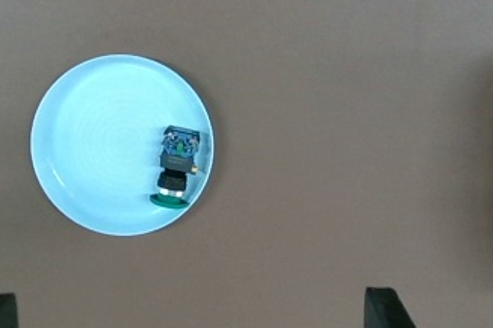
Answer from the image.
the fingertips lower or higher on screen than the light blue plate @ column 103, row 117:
lower
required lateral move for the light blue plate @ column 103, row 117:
left
